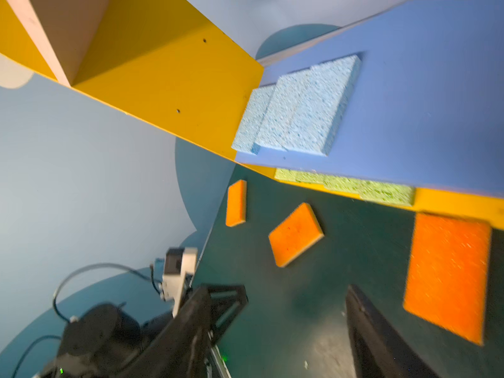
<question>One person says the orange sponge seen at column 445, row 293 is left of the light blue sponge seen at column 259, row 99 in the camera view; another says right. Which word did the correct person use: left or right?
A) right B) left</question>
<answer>A</answer>
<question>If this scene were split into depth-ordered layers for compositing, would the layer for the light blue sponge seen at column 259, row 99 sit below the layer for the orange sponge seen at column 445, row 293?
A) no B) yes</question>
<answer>B</answer>
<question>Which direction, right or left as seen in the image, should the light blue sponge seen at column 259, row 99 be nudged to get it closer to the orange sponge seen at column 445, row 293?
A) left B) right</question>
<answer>B</answer>
